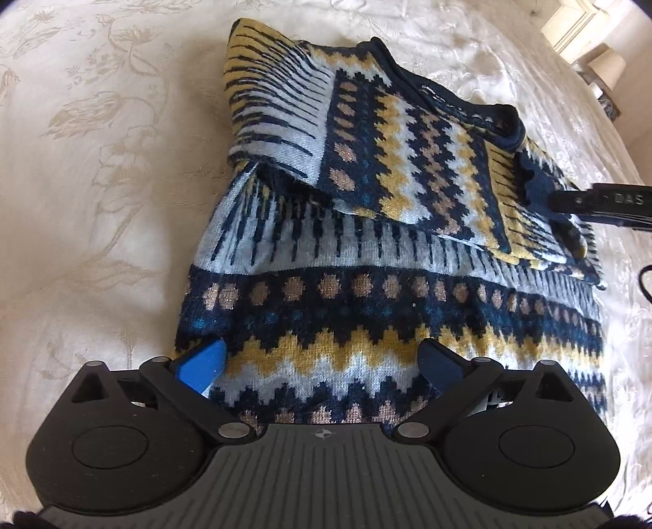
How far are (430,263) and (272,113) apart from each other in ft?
0.40

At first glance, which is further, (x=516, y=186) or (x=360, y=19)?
(x=360, y=19)

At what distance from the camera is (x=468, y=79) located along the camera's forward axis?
287 millimetres

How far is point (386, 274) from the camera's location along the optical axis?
157mm

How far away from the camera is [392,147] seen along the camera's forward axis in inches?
6.95

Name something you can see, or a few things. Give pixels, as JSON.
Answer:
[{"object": "bedside lamp", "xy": [607, 67]}]

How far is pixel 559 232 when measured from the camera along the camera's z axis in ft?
0.74

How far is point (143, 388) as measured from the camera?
77 mm

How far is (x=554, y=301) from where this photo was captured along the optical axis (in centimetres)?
20.2

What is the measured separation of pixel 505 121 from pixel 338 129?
0.23 meters

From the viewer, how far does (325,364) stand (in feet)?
0.43

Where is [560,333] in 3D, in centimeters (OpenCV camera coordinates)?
(19.5, 5.0, 19.0)

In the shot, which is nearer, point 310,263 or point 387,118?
point 310,263

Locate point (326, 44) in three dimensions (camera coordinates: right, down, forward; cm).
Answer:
(0.3, -21.3, 22.3)

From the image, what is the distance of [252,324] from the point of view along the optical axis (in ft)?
0.42

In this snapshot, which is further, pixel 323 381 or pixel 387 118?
pixel 387 118

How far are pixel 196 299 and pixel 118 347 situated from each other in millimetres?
44

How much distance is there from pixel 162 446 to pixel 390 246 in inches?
5.67
